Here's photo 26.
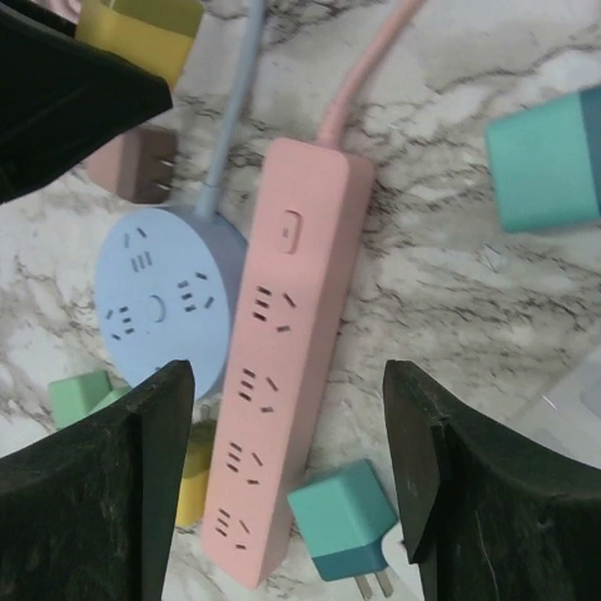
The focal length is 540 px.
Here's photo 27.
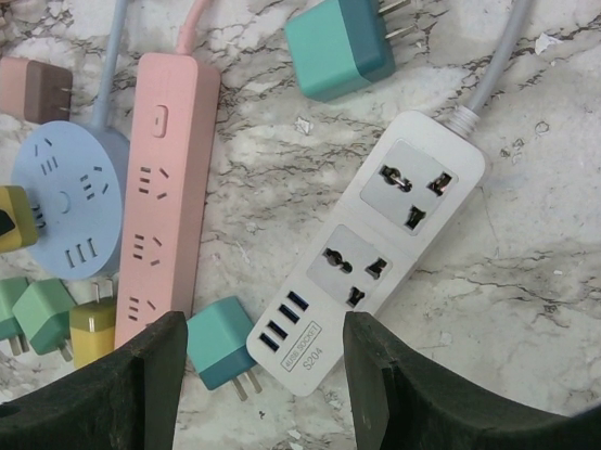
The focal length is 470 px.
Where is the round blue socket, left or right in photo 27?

Left

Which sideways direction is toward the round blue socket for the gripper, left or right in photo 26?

Left

